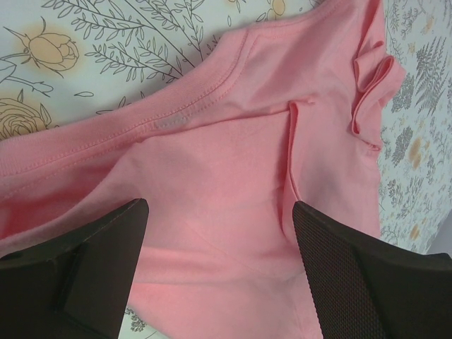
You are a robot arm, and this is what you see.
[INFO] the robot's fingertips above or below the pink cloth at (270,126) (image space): below
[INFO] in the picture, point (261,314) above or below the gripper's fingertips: below
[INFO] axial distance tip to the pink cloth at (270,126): 8 cm
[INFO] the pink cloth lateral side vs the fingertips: right
